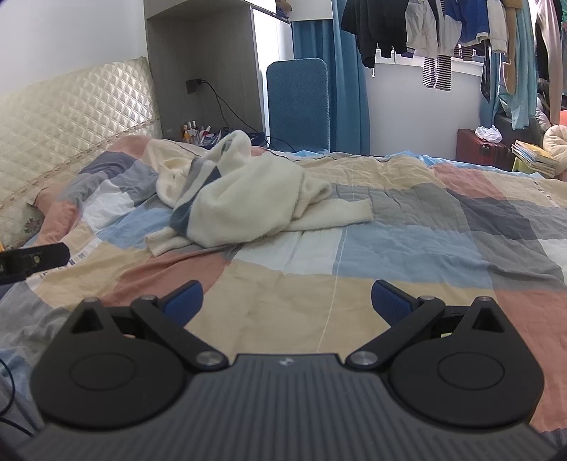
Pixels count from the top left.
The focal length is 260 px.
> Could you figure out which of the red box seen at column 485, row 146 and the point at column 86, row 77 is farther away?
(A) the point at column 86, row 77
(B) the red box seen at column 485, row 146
B
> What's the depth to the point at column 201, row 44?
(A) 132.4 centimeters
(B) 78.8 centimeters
A
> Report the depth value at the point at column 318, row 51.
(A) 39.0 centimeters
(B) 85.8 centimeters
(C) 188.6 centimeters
C
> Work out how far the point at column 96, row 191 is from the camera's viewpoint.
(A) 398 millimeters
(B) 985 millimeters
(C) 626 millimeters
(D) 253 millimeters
C
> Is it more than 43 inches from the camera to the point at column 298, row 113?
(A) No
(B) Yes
B
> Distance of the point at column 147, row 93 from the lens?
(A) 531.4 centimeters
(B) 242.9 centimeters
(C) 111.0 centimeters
C
